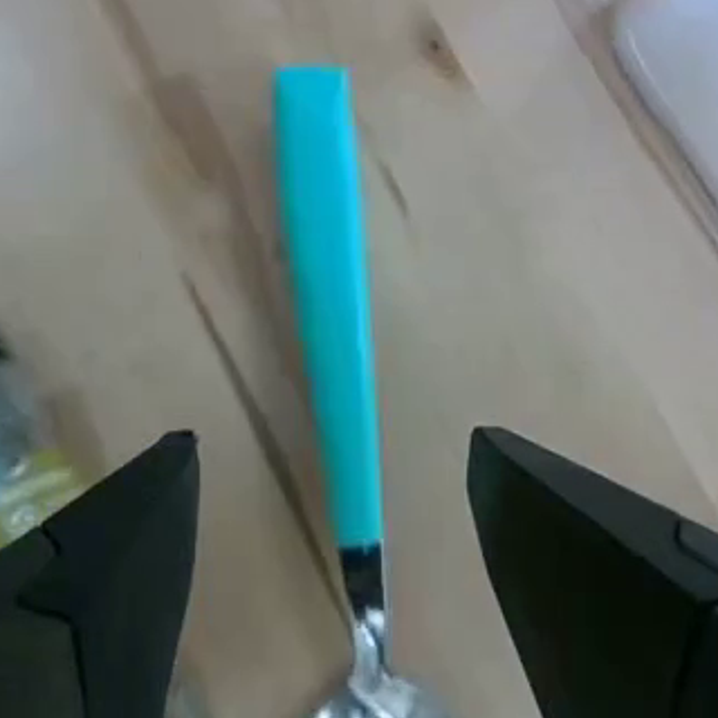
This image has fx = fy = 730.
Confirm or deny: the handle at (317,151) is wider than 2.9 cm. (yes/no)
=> No.
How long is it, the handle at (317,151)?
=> 10.8 cm.
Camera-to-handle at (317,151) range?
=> 16.8 cm.
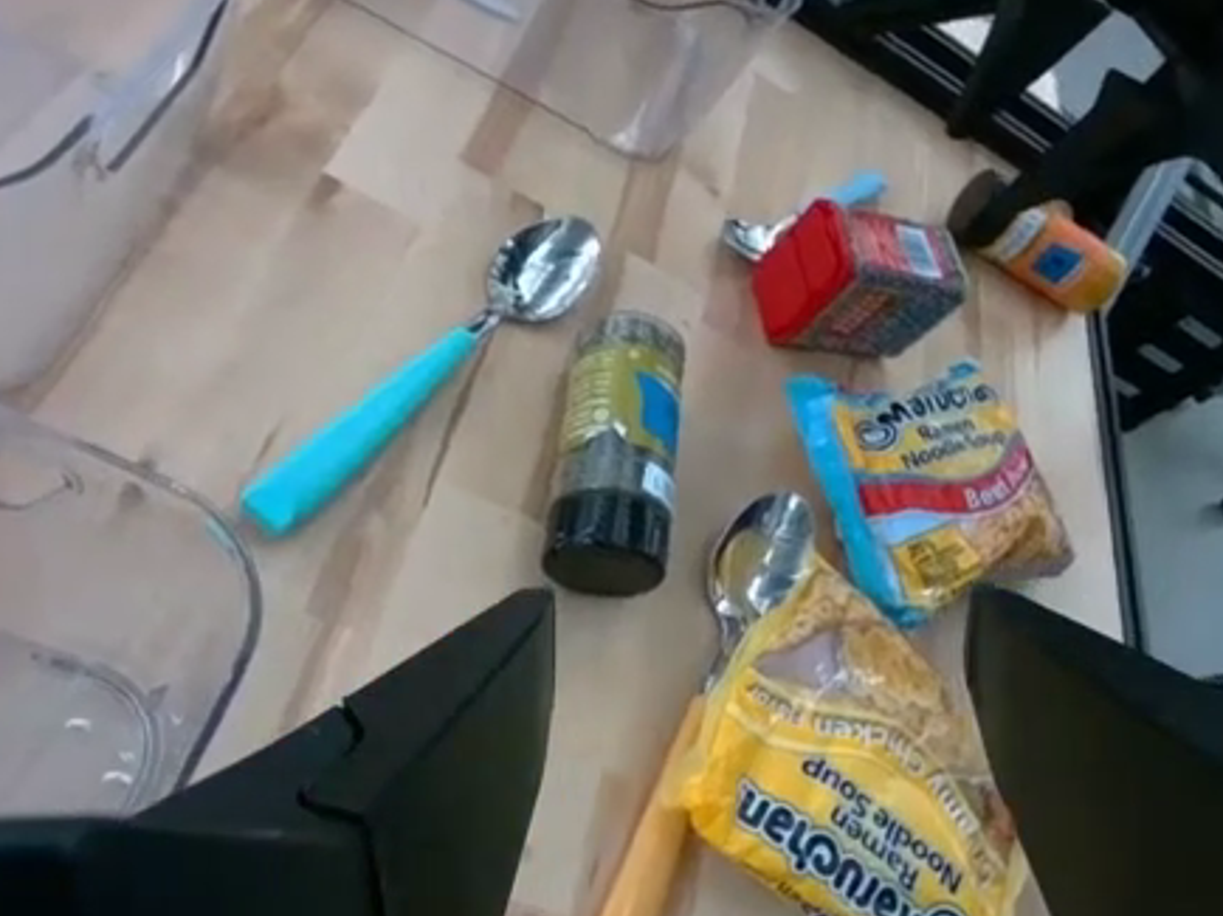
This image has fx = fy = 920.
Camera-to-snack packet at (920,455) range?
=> 41.2 cm.
